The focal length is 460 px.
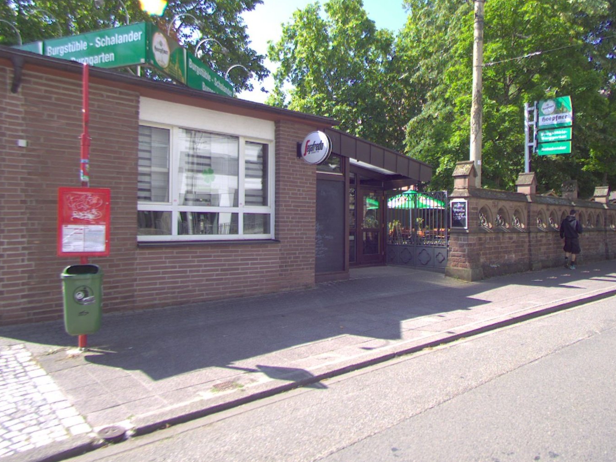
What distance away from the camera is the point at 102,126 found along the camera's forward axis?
263 inches

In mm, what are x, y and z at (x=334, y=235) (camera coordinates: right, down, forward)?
(595, 93, 10244)

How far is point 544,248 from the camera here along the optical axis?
46.3 feet

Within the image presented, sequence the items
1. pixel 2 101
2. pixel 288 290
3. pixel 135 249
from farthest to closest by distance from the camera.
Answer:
pixel 288 290 > pixel 135 249 > pixel 2 101

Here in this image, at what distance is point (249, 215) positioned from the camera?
10.2 m

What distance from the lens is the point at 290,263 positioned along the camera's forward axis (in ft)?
29.5

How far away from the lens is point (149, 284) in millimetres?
7215

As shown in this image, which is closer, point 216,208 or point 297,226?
point 216,208

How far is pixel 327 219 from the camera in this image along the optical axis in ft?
33.1

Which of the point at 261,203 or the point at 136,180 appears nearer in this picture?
the point at 136,180

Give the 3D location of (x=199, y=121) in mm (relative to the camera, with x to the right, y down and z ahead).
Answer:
(-1885, -1828, 7875)

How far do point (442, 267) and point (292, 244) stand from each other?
5366 mm

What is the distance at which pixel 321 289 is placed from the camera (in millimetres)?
9053

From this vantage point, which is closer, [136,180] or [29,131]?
[29,131]

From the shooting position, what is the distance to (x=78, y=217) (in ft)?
16.8

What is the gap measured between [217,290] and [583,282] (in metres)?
9.01

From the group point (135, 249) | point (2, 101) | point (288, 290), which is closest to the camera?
point (2, 101)

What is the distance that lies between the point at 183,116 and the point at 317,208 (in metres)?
3.51

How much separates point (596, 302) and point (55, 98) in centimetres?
998

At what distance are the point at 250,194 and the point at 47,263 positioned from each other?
3788 mm

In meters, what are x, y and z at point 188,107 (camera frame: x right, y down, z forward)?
(-2.04, -2.03, 7.75)

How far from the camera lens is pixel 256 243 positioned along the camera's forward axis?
848 cm

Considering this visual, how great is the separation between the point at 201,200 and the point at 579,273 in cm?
1079
